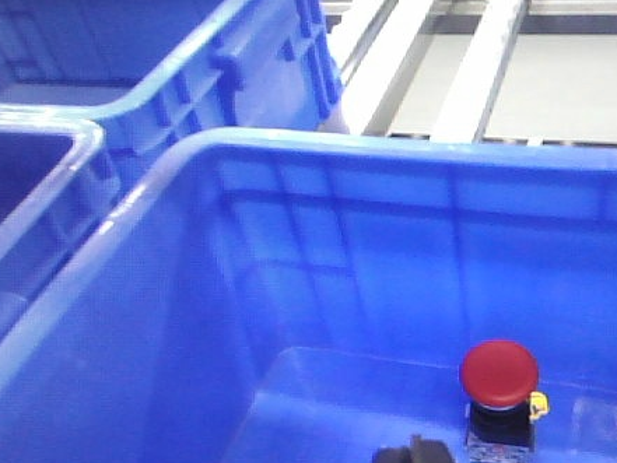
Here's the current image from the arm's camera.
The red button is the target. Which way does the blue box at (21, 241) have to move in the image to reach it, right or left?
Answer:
Right.
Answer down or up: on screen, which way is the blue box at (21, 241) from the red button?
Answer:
Up.
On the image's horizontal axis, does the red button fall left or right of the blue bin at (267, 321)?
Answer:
Right.
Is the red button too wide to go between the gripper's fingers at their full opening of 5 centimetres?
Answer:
No.
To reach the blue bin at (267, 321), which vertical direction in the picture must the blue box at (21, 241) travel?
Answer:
Down.
